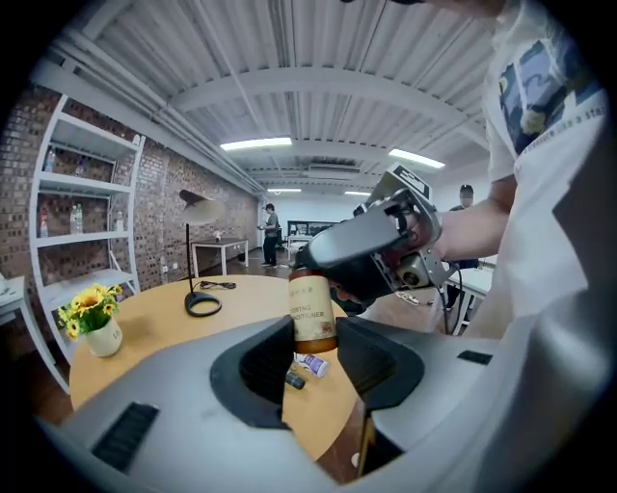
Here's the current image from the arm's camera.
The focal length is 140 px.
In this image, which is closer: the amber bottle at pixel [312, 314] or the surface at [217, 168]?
The amber bottle at pixel [312, 314] is closer.

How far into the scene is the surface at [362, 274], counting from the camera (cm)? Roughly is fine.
Somewhere near 15 cm.

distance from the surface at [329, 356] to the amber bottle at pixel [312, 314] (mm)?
Best guess: 350 mm.

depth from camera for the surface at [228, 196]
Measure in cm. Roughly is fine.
It's roughly 391 cm from the lens.

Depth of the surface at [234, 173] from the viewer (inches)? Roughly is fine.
It's about 145 in away.

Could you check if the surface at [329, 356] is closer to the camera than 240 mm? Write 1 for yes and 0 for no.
0

